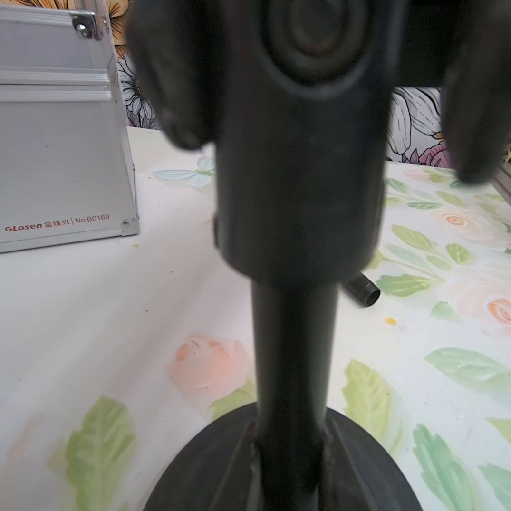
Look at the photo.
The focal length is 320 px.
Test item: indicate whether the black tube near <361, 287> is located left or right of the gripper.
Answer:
right
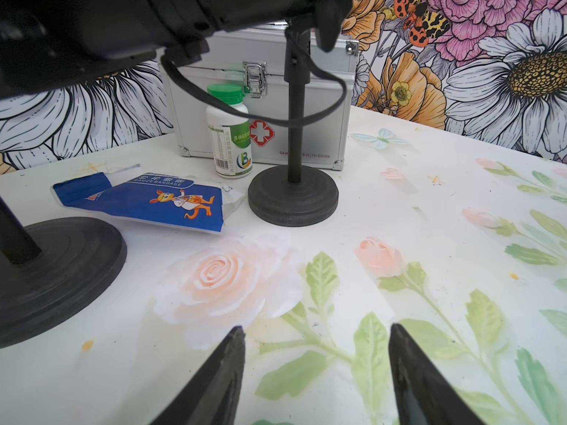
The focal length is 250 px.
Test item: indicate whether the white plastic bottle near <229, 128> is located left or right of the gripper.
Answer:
left
